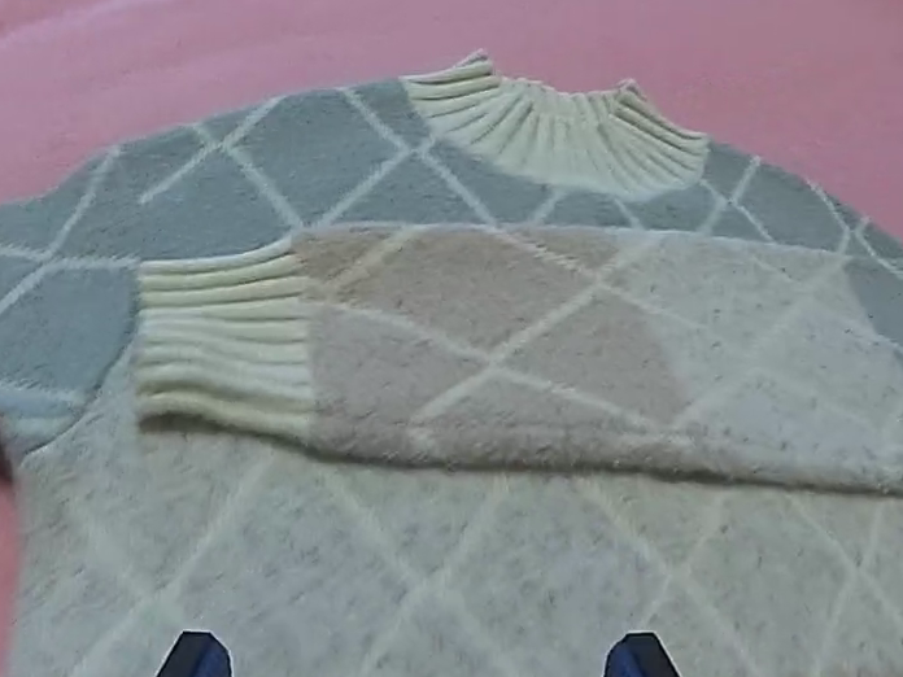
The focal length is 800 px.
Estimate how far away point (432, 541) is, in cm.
26.1
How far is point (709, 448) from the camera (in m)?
0.288
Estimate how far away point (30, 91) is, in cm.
36.0
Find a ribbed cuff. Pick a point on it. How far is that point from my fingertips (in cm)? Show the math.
Where the fingertips would meet: at (405, 657), depth ~ 13.1 cm
Ribbed cuff: at (227, 323), depth ~ 28.4 cm
Ahead = object depth - fingertip depth = 28.4 - 13.1 = 15.3 cm
Right of the fingertips ~ -6.5 cm
Down from the fingertips ~ -8.1 cm
Straight-line distance = sqrt(ahead**2 + right**2 + down**2) = sqrt(15.3**2 + (-6.5)**2 + (-8.1)**2) = 18.5 cm
